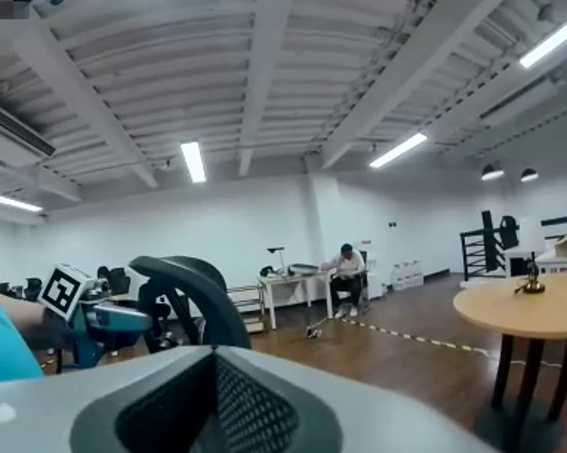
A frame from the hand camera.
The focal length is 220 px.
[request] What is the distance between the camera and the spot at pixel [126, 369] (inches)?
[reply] Maybe 2.6 in.
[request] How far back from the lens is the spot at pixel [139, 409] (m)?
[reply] Looks like 0.051 m.
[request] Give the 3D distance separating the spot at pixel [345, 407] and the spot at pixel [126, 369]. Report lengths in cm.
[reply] I'd say 8.3 cm.
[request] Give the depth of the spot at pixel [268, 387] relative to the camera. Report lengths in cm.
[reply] 7.2 cm.
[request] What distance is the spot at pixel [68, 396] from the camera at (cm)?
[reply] Its depth is about 3.9 cm.
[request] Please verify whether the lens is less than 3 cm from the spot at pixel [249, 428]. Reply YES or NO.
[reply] NO
